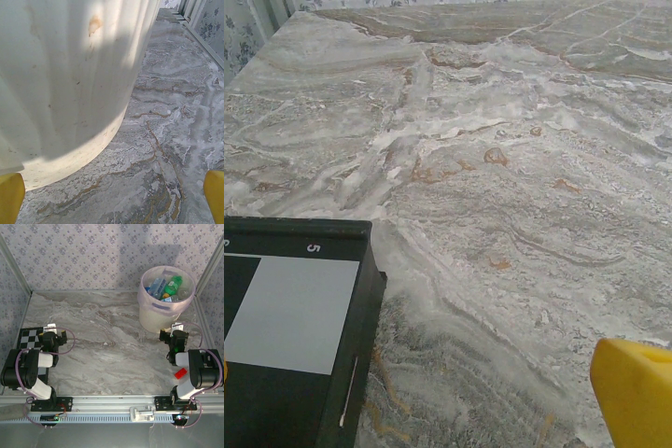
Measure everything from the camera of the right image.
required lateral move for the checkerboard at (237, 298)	left
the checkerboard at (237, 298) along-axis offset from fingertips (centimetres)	4
